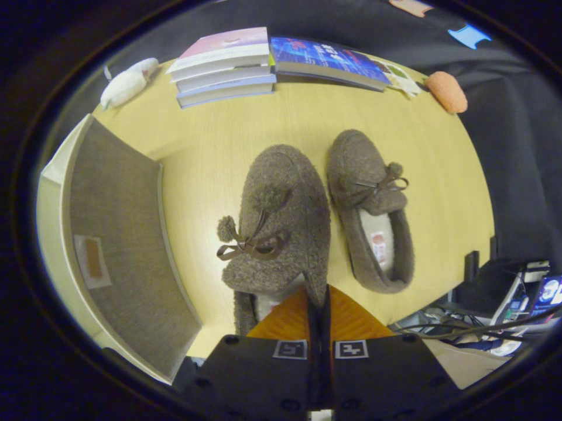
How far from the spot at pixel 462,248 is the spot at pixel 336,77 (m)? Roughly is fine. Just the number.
0.49
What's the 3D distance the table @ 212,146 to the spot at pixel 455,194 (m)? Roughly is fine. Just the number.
0.48
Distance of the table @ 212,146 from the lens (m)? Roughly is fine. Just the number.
0.25
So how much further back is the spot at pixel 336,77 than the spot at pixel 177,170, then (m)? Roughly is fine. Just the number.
0.04
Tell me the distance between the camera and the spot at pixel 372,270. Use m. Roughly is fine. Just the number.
0.18
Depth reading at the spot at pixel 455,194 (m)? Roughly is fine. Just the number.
0.29
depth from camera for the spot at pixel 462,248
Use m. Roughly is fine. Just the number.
0.27
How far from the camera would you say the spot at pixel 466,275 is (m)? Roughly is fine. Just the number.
0.26
